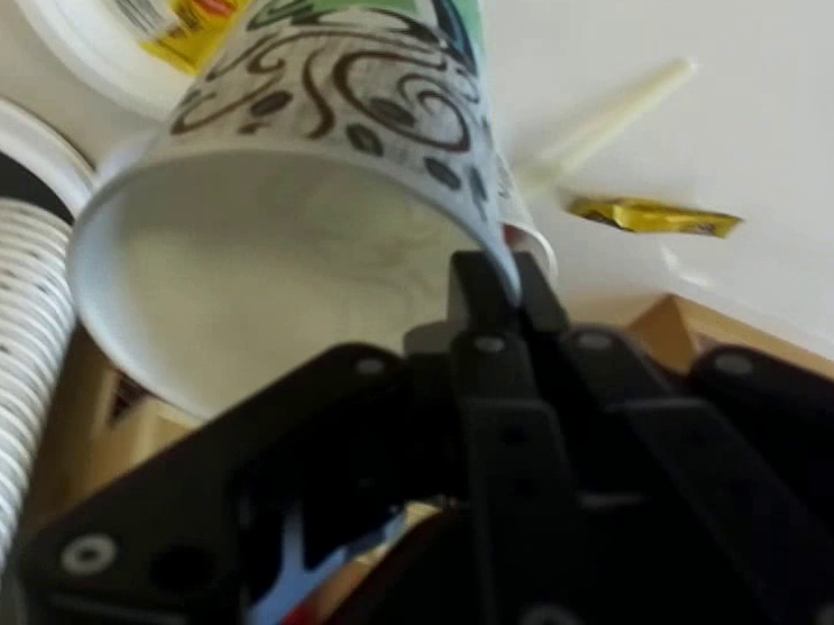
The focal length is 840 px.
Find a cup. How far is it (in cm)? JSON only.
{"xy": [267, 239], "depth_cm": 18.9}
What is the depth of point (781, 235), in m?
0.563
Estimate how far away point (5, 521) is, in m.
0.412
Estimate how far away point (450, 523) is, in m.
0.092
